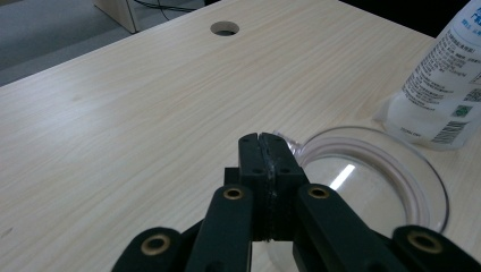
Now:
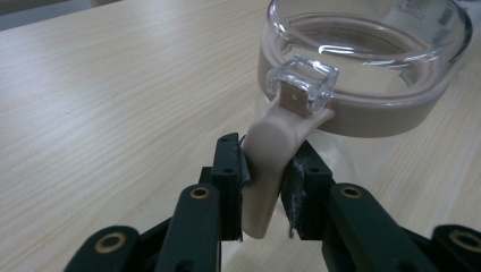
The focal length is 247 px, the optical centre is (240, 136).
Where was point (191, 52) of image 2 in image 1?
[197, 117]
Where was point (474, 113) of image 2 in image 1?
[467, 207]
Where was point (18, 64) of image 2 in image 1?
[28, 131]
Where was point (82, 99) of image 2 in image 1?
[92, 181]
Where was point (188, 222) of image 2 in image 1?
on the gripper
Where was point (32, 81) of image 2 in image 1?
[43, 155]
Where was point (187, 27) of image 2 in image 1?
[193, 80]
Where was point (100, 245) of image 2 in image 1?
on the gripper
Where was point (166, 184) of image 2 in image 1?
out of view
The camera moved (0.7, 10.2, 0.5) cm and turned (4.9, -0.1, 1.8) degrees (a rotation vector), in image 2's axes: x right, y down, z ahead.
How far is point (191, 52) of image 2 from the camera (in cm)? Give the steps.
Match in image 1: (197, 117)
Lens distortion: small
Corrected for the turn = (197, 117) rotated by (-4.9, 0.1, -1.8) degrees = (197, 140)
Parallax in y = 140 - 52 = 88 px
Pixels from centre = 140 - 136 = 4 px
Depth = (focal length * move down - pixels from centre * move ahead) / parallax = (247 * 10.2 - 4 * 0.5) / 88 = (2519.4 - 2) / 88 = 2517.4 / 88 = 28.6 cm
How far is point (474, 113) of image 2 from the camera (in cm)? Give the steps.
Match in image 1: (467, 207)
Lens distortion: small
Corrected for the turn = (467, 207) rotated by (-4.9, 0.1, -1.8) degrees = (477, 223)
Parallax in y = 223 - 113 = 110 px
Pixels from centre = 223 - 136 = 87 px
Depth = (focal length * move down - pixels from centre * move ahead) / parallax = (247 * 10.2 - 87 * 0.5) / 110 = (2519.4 - 43.5) / 110 = 2475.9 / 110 = 22.5 cm
